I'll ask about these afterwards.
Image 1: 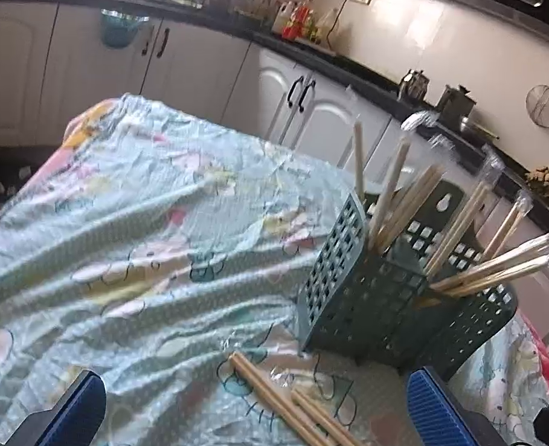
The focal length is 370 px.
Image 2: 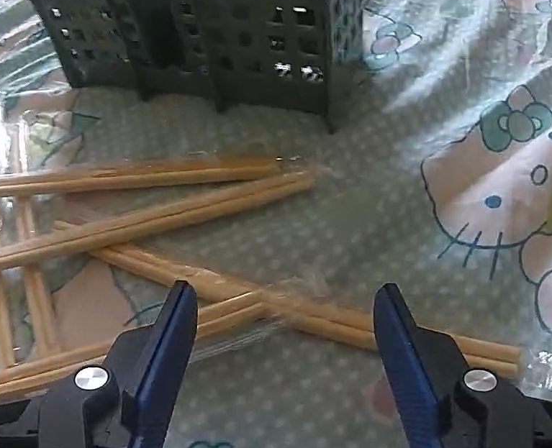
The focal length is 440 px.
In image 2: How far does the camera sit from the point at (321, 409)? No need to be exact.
Maybe 13 centimetres.
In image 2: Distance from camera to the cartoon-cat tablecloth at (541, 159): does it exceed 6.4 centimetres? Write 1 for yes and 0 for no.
1
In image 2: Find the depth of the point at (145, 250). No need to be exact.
Maybe 17 centimetres.
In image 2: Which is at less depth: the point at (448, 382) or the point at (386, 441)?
It looks like the point at (448, 382) is nearer.
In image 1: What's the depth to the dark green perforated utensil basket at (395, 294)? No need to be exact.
Depth: 27 centimetres.
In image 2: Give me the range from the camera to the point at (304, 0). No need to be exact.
Estimated at 15 centimetres.
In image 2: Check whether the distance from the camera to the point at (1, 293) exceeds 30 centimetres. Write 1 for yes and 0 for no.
0
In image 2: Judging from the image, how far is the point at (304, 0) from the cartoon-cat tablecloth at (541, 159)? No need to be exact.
My estimate is 12 centimetres.
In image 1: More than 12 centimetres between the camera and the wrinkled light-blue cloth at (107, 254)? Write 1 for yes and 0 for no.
1
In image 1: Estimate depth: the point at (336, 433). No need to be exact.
Roughly 23 centimetres.
